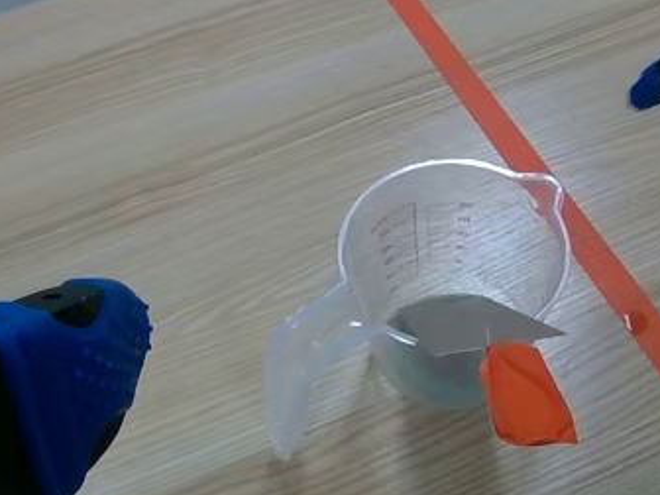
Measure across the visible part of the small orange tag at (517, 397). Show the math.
Actual span ≈ 1.9 cm
Edges: (489, 405), (557, 387)
Span in pixels = √((557 − 489)² + (405 − 387)²) = 70 px
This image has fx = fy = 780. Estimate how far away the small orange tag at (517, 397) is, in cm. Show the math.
Distance from the camera = focal length × actual span ÷ span in pixels = 780 × 1.9 ÷ 70 = 21.2 cm
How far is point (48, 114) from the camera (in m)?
0.49
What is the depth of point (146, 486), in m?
0.35
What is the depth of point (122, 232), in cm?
43.4
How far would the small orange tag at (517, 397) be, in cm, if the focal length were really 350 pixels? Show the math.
Distance from the camera = focal length × actual span ÷ span in pixels = 350 × 1.9 ÷ 70 = 9.5 cm
